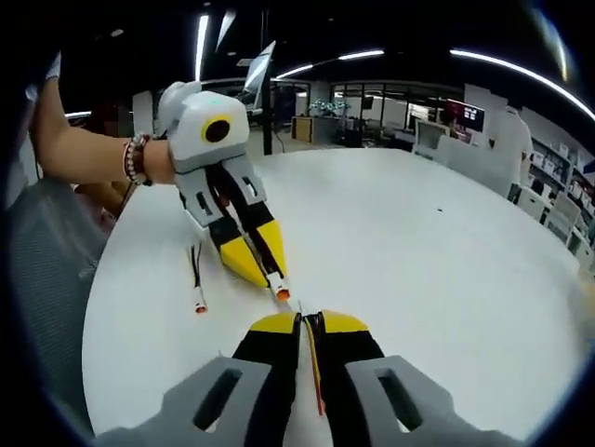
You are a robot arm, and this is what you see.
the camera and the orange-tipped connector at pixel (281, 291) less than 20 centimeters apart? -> Yes
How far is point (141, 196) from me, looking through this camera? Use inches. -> 14.1 inches
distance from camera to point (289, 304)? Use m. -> 0.164 meters
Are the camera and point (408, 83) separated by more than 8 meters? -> No
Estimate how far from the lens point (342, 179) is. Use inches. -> 17.2 inches
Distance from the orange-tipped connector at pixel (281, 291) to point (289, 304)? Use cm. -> 1.5 centimeters
